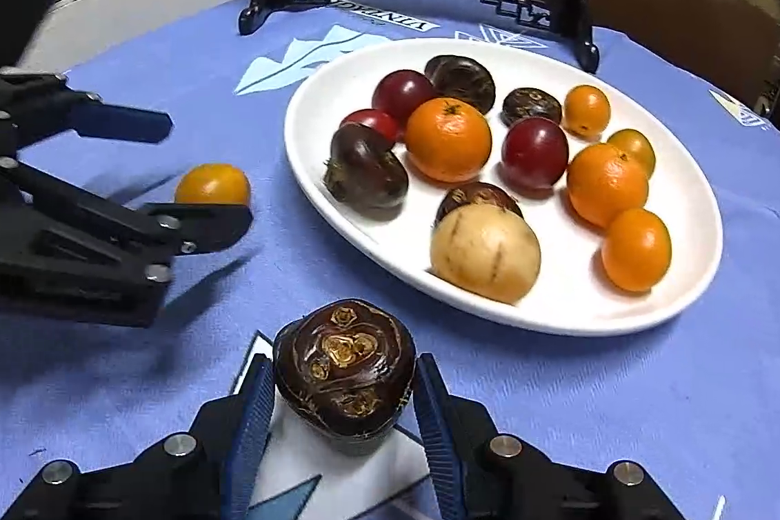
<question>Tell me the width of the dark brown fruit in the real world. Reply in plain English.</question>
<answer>Just about 4.1 centimeters.</answer>
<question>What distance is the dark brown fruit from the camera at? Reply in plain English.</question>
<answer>That's 10.9 centimeters.</answer>
